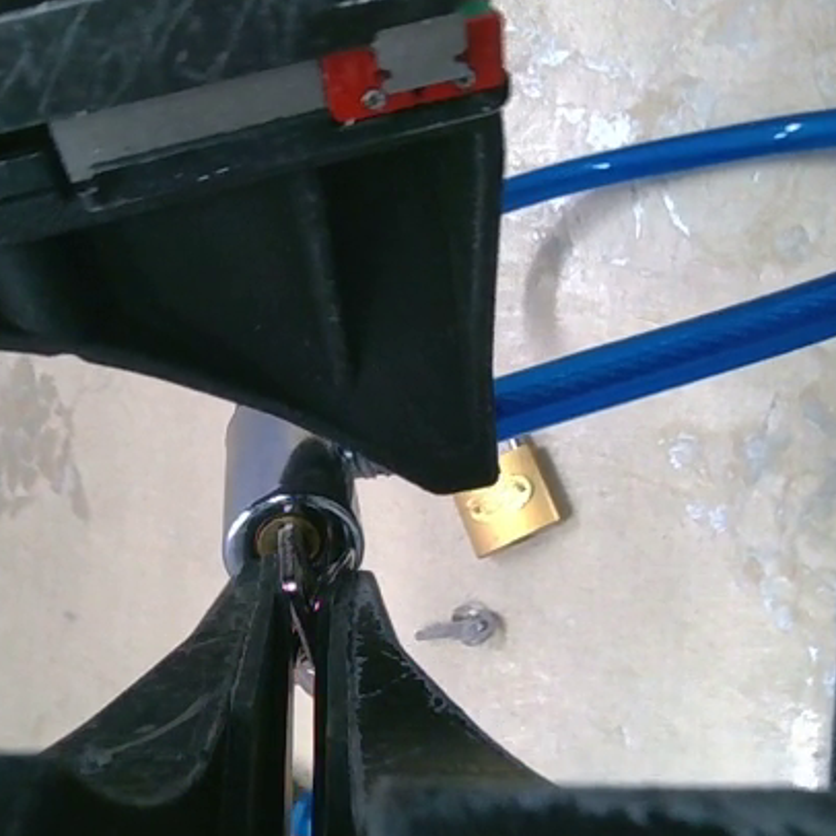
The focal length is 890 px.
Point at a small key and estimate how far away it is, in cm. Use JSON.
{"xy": [478, 624], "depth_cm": 33.9}
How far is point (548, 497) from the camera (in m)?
0.321
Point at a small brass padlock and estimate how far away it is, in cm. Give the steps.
Pixel: (509, 511)
Edges: (460, 515), (545, 477)
Apparent size = sqrt((545 - 460)**2 + (515 - 477)**2) = 93 px
Physical size ~ 3.5 cm
Depth = focal length * physical size / apparent size = 890 * 3.5 / 93 = 33.5 cm
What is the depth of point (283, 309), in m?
0.133
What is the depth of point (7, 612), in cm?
51.6
